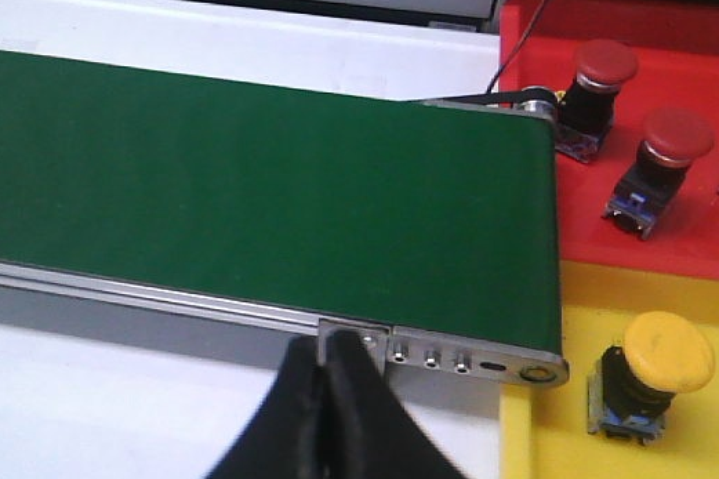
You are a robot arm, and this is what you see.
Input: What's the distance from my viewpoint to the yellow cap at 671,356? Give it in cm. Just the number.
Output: 29
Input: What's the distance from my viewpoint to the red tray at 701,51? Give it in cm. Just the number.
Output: 53
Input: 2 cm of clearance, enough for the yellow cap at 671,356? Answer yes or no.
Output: no
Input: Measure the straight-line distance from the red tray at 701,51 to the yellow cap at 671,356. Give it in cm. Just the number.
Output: 33
